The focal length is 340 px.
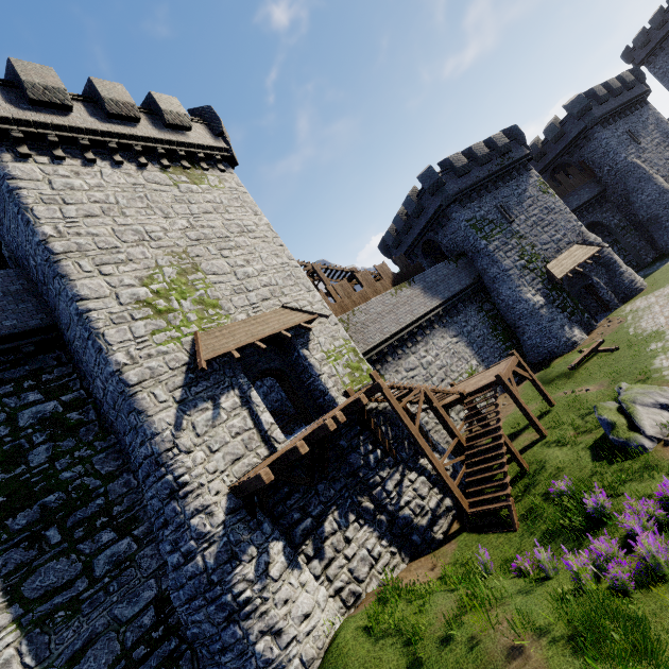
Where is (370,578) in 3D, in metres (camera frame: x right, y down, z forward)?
(1.14, 7.81, 10.95)

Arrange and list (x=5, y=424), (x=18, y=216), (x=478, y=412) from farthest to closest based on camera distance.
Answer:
(x=478, y=412), (x=18, y=216), (x=5, y=424)

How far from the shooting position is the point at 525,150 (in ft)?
95.2

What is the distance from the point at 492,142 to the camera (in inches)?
1107

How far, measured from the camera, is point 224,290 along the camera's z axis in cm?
1376

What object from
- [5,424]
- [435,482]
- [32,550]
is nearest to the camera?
[32,550]

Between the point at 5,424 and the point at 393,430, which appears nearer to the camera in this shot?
the point at 5,424

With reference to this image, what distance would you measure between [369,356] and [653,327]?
51.7 ft

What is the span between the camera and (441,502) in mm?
13517

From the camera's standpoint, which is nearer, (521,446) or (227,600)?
(227,600)

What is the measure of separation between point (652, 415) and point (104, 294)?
18.3 meters

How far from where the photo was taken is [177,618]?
404 inches

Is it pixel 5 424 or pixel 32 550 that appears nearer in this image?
pixel 32 550

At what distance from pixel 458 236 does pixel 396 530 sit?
22527mm

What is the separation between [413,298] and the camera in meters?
23.0

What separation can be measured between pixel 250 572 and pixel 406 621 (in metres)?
4.07

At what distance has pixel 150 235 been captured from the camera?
13057 millimetres

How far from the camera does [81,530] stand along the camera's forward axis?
1003 cm

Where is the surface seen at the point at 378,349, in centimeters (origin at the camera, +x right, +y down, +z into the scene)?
(261, 90, 2014)

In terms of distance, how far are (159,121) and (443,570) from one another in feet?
71.3

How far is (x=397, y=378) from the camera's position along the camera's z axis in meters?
20.4

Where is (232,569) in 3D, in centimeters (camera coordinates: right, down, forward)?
(-263, 602, 875)

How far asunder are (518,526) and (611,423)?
4782 mm
